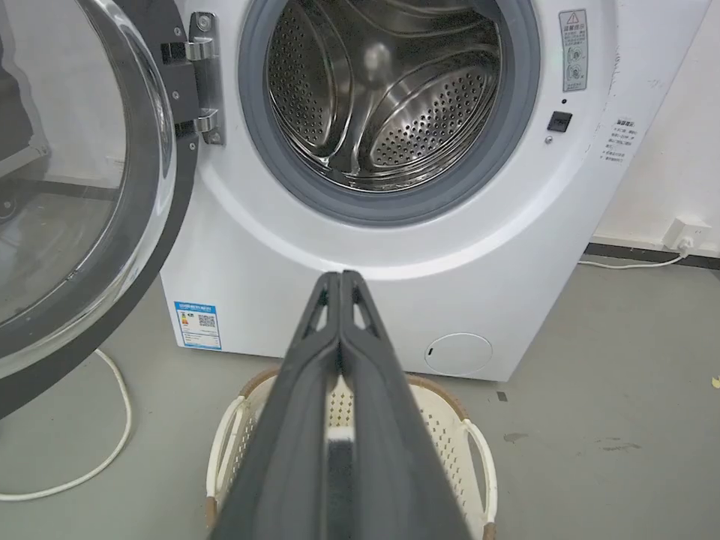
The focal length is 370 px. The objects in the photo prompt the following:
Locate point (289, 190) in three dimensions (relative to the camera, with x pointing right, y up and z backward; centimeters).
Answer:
(-9.3, 10.6, -49.1)

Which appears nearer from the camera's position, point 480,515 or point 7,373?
point 7,373

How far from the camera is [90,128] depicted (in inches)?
11.85

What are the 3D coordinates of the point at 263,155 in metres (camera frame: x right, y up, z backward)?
(-0.121, 0.144, -0.462)

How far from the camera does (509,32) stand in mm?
383

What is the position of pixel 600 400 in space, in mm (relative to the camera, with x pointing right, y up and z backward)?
(472, -255, -701)

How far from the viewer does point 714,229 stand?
1.064 m

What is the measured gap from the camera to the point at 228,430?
0.419 meters

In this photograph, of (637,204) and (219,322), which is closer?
(219,322)

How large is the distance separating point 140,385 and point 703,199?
1.458m

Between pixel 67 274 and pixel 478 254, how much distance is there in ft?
1.557

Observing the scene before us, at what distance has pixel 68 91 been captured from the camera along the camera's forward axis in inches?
11.01

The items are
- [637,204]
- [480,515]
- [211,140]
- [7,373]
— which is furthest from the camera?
[637,204]

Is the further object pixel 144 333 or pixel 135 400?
pixel 144 333

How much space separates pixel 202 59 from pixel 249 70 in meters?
0.049

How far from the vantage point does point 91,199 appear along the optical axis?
0.325 metres

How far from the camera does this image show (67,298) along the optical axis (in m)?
0.312

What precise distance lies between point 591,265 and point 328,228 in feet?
3.015

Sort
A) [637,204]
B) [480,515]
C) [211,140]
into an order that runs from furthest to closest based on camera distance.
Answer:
[637,204]
[211,140]
[480,515]

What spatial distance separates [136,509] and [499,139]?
26.17 inches

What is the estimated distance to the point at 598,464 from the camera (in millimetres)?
592

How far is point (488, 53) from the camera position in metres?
0.432

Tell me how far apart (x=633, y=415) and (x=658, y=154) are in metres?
0.687
